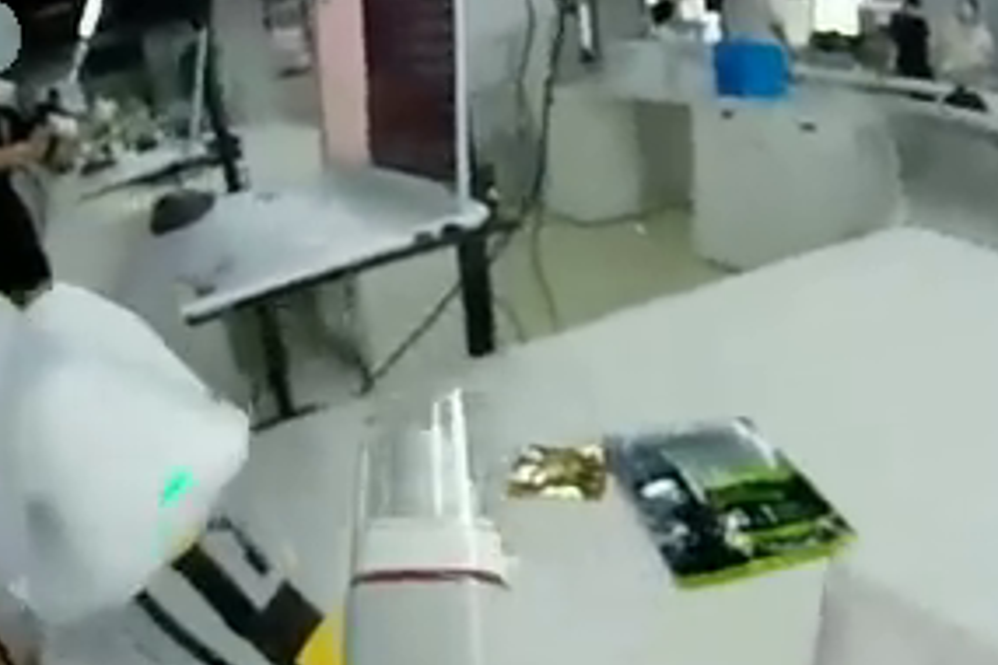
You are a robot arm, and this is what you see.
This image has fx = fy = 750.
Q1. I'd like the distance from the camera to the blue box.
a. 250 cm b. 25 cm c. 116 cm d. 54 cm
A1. a

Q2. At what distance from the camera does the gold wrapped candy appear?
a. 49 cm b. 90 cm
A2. a

